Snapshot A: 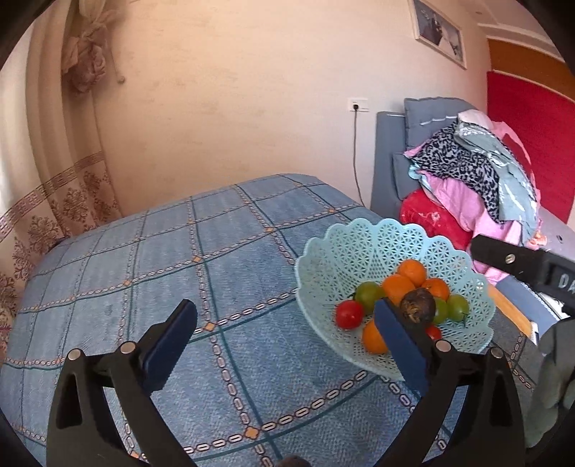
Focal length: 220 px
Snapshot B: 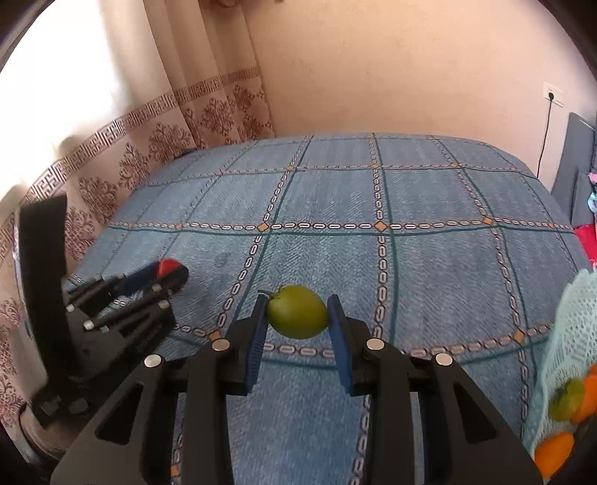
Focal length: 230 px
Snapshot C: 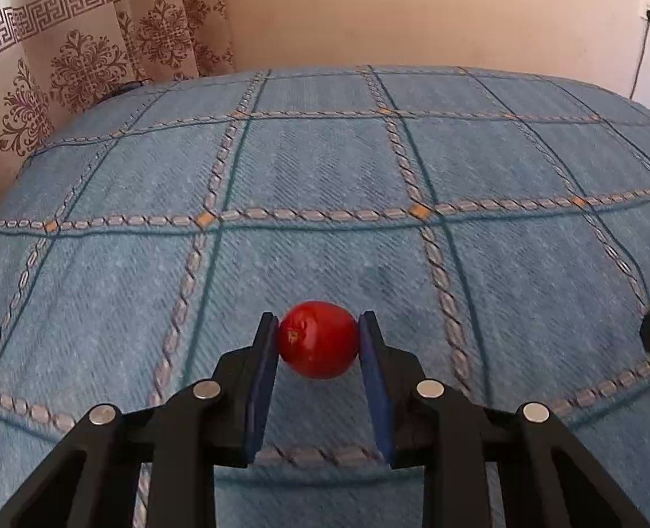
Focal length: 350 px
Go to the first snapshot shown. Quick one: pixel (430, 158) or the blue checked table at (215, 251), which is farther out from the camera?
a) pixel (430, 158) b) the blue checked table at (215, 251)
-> a
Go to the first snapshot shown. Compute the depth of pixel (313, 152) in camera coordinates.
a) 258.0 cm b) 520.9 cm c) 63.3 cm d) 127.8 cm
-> d
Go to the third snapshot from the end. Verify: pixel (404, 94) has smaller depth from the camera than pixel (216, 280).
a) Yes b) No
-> b
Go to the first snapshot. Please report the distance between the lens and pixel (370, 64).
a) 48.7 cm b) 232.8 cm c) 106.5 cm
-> c
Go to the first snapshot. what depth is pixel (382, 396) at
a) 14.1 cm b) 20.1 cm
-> a
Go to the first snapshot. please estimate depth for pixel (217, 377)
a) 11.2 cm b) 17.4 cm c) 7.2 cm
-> b
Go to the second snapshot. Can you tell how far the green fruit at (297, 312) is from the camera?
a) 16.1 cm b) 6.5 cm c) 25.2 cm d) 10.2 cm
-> d
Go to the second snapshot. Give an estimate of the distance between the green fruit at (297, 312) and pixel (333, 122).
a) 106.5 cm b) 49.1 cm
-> a
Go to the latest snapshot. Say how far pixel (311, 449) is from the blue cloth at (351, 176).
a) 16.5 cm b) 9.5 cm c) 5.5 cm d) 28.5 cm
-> a
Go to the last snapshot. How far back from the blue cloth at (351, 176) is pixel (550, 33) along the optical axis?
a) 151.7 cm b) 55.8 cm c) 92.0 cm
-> b
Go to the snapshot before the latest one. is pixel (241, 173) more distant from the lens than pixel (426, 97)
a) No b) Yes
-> a
